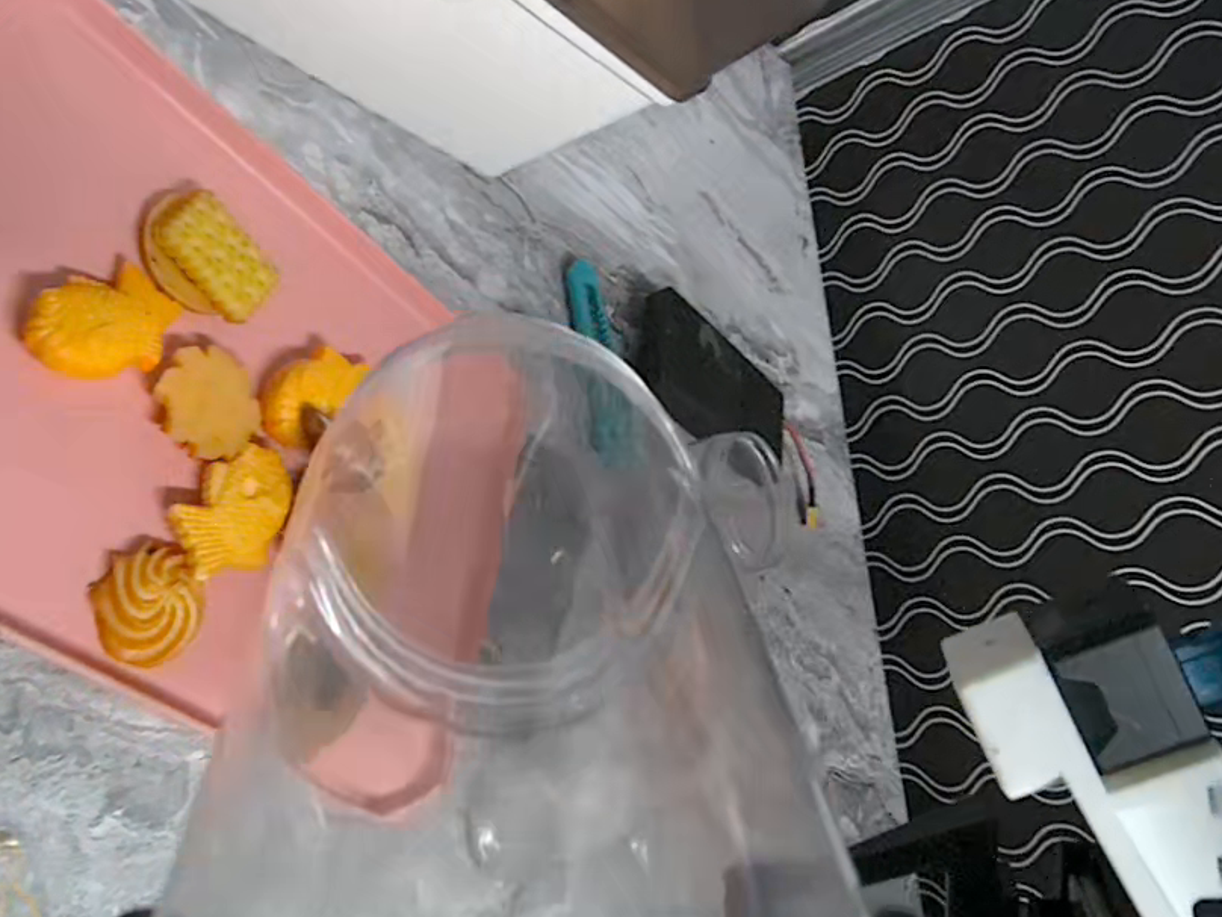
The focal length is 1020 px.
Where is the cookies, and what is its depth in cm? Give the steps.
Position in the image: (198, 398)
Endpoints: (162, 368), (254, 437)
Size in pixels = √((254 − 162)² + (437 − 368)²) = 115 px
Real size ≈ 4.4 cm
Distance from the camera = focal length × real size ÷ size in pixels = 1020 × 4.4 ÷ 115 = 39.0 cm
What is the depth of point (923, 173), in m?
0.902
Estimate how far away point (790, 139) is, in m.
0.917
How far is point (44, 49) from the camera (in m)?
0.392
